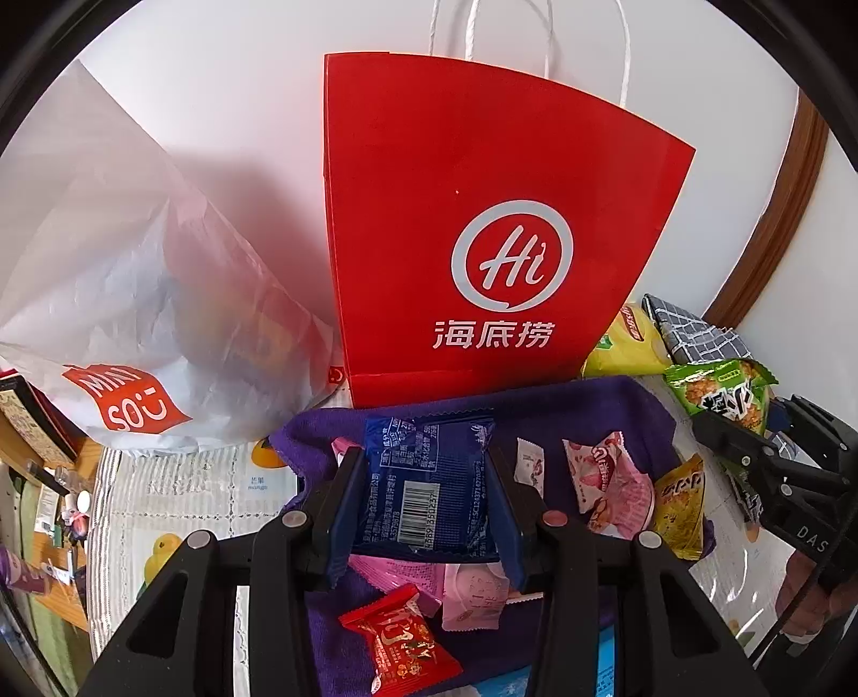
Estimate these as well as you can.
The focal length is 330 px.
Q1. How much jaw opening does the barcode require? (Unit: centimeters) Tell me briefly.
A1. The true width of the barcode is 1.2 cm.

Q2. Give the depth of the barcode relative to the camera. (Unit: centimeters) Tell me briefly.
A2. The barcode sits 10.7 cm from the camera.

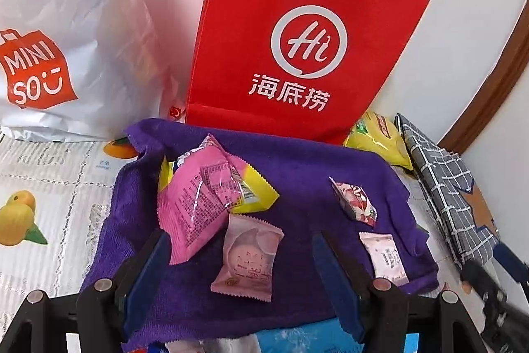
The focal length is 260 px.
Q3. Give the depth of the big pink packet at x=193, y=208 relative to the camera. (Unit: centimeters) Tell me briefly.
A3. The big pink packet at x=193, y=208 sits 19.2 cm from the camera.

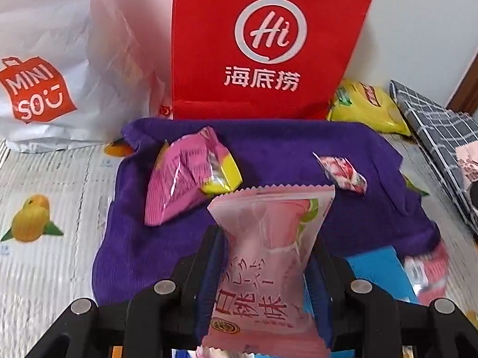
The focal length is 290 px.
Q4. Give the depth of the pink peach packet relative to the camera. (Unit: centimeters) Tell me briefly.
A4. The pink peach packet sits 9.3 cm from the camera.

